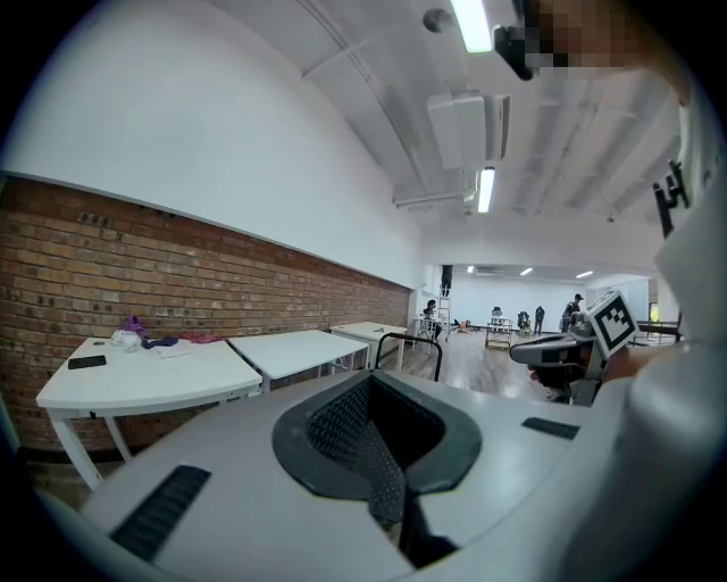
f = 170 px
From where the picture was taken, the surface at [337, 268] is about 1837 millimeters away.
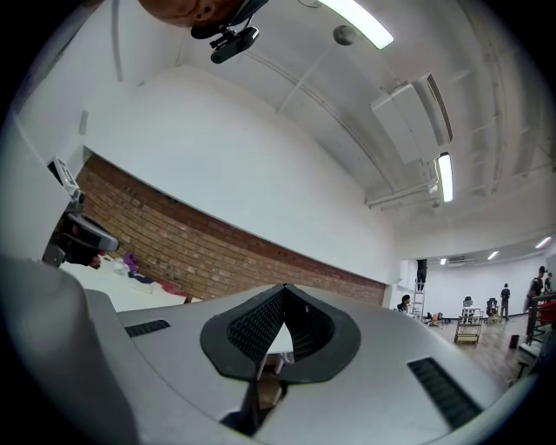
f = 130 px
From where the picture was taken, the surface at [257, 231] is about 1108 millimeters away.
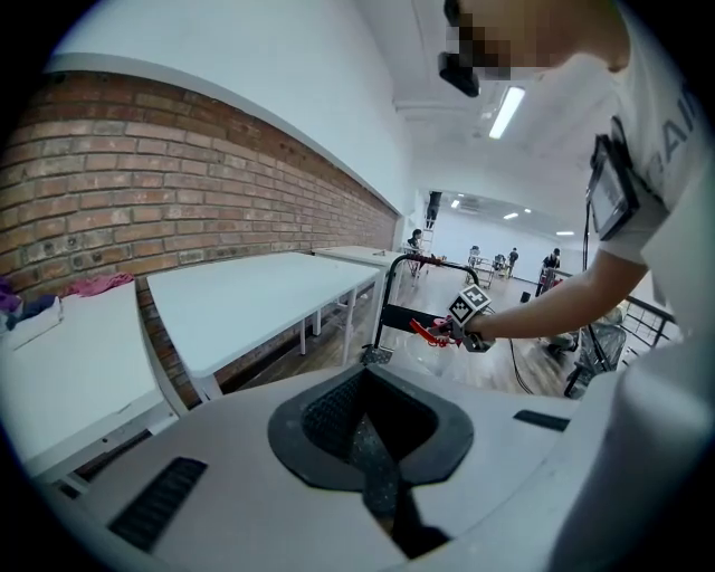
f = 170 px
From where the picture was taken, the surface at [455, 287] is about 3588 millimeters away.
